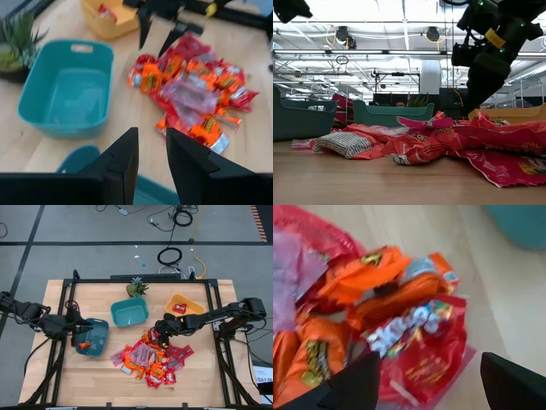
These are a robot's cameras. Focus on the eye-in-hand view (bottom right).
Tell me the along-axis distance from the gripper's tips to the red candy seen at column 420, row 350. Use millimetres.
Approx. 19 mm.
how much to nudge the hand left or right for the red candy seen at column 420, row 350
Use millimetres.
5 mm left.
